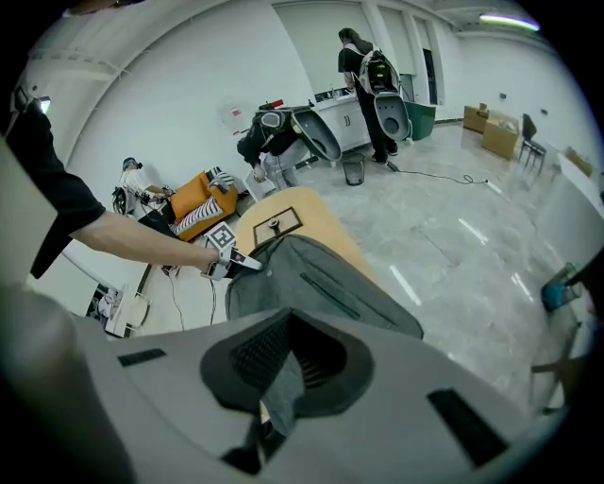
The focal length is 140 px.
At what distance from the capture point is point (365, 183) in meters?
1.276

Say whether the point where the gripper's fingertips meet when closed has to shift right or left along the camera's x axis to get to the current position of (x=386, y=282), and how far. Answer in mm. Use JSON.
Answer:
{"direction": "right", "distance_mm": 514}

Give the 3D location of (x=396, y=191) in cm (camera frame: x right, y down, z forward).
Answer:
(89.1, -45.1, 107.2)

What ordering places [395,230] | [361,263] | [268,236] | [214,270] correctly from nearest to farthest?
[214,270] → [361,263] → [268,236] → [395,230]

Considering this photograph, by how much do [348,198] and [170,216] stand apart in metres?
2.508

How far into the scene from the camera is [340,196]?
129.5 cm

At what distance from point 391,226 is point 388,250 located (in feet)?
0.698

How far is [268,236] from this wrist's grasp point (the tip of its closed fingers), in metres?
0.521

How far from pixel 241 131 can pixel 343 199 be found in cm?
136.8

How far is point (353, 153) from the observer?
5.584ft

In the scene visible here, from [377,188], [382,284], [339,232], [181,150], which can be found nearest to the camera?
[339,232]

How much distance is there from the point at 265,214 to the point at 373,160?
5.250 feet

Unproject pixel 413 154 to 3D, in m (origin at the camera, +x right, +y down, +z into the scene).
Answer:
(1.475, -1.102, 1.319)

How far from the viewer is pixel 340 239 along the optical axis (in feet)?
1.574

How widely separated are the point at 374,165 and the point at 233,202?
176.0 cm

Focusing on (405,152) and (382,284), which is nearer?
(382,284)

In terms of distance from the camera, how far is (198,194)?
1.549 metres

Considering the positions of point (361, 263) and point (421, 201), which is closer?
point (361, 263)

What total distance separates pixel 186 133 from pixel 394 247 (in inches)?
97.03

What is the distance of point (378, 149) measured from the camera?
1272 millimetres

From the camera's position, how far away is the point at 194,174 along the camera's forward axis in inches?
63.85

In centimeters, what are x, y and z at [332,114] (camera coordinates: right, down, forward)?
(40.6, -142.3, 125.2)

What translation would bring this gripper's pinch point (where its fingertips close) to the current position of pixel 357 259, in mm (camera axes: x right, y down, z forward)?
(194, 0, 309)

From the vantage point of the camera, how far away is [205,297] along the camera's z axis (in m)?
1.198

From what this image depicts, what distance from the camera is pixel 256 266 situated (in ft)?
1.372

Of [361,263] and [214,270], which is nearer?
[214,270]

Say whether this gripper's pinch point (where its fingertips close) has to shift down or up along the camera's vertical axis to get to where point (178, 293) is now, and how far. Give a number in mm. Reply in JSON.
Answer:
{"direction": "down", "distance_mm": 562}
